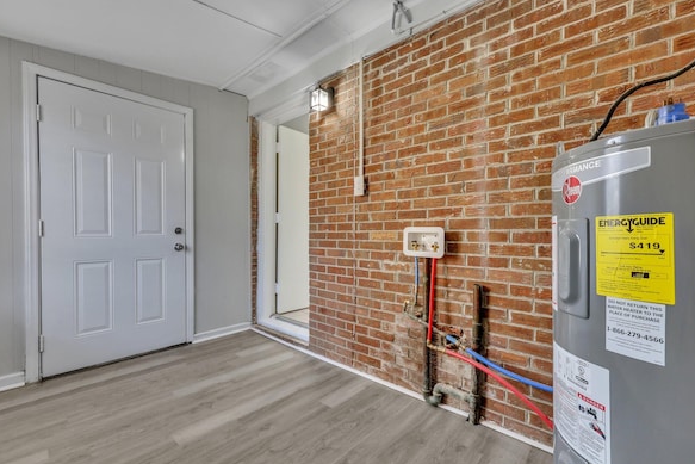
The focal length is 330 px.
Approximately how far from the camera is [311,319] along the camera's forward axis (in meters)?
2.66

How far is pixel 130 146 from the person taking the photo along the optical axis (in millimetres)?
2633

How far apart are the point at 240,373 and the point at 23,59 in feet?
8.60

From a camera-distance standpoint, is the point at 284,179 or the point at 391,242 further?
the point at 284,179

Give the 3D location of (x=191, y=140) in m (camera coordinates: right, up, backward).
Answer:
(-1.40, 0.82, -2.95)

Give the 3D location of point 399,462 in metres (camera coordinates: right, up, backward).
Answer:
(0.24, -1.03, -1.45)

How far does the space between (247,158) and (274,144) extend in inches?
12.4

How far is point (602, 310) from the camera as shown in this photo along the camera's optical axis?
0.76 m

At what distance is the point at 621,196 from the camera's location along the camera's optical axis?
0.72 metres

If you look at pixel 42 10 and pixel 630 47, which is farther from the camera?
pixel 42 10

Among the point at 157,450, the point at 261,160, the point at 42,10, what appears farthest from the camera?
the point at 261,160

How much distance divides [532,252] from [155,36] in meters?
2.73

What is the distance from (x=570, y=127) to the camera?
55.8 inches

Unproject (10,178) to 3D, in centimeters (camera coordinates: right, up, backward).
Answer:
(-225, 36, -220)

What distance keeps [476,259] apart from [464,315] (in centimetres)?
32

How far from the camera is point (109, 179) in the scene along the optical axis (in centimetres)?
254

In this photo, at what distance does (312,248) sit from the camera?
8.76 feet

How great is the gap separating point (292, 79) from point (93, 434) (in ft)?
9.13

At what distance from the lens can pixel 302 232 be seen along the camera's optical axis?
147 inches

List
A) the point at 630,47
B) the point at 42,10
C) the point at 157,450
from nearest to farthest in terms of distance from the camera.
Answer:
the point at 630,47
the point at 157,450
the point at 42,10

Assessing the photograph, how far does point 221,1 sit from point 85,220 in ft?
5.99

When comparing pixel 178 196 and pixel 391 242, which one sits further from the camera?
pixel 178 196

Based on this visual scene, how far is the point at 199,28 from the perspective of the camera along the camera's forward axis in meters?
2.21
